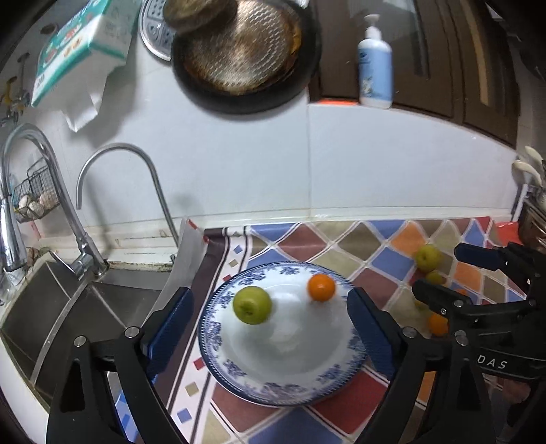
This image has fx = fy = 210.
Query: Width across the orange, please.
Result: 41 millimetres
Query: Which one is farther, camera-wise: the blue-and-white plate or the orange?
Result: the orange
